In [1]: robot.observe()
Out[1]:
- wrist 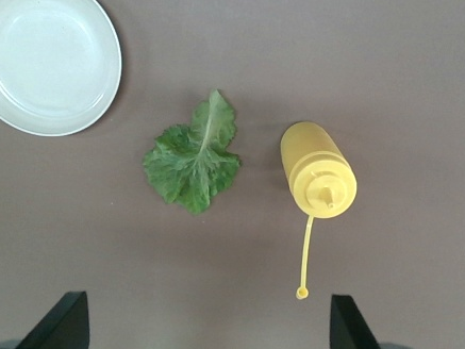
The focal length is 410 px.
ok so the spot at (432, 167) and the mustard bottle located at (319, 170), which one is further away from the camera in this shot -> the spot at (432, 167)
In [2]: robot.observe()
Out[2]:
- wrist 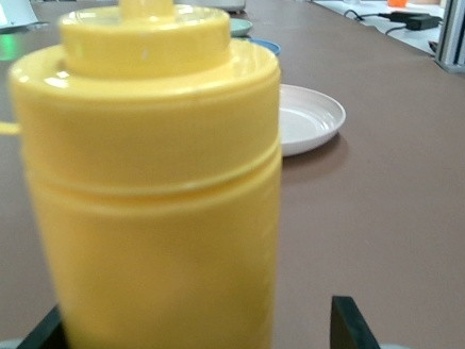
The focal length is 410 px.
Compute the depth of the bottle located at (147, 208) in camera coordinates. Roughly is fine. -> around 82 millimeters
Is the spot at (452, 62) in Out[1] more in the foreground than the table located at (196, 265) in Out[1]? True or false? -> true
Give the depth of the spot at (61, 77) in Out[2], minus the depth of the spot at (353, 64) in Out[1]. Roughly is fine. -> -431 millimeters
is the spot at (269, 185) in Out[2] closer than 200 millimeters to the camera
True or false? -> true
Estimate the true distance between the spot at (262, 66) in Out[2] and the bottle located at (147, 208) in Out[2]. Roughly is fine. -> around 39 millimeters
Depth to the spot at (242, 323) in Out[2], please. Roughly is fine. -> around 108 millimeters
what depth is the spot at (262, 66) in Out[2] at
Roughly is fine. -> around 89 millimeters
